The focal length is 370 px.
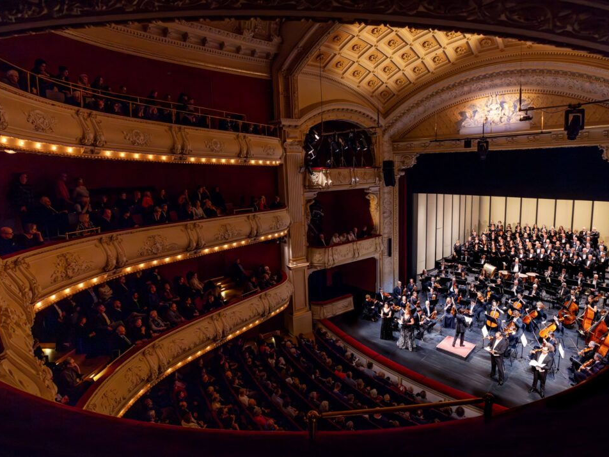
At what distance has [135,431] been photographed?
150 cm

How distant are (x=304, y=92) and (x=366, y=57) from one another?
8.62ft

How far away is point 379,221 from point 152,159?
10.7 m

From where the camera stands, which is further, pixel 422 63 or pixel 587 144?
pixel 422 63

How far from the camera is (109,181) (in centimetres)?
996

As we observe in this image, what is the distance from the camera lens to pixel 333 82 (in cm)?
1452

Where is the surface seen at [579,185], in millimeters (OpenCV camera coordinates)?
(9589, -1486, 12812)

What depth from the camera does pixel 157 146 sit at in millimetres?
8984

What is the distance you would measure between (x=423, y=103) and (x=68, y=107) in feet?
42.1

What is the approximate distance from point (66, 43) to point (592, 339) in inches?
609

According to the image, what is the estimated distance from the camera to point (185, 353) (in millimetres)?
8887

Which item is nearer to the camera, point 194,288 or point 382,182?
point 194,288

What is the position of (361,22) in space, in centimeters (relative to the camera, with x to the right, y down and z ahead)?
(36, -128, 231)

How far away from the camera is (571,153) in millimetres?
12832

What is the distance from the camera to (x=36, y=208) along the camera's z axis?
23.1 feet

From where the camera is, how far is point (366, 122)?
16095mm

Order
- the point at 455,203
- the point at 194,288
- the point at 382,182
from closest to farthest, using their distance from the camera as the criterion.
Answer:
the point at 194,288 < the point at 382,182 < the point at 455,203

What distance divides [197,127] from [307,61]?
4.68 meters

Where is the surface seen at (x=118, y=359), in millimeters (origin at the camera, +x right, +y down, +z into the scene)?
(-3639, 2562, 7350)

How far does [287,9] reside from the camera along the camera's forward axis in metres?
2.33

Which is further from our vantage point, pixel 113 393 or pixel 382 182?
pixel 382 182

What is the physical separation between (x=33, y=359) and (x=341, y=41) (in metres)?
12.2

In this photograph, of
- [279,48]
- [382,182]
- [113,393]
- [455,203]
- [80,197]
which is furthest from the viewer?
[455,203]
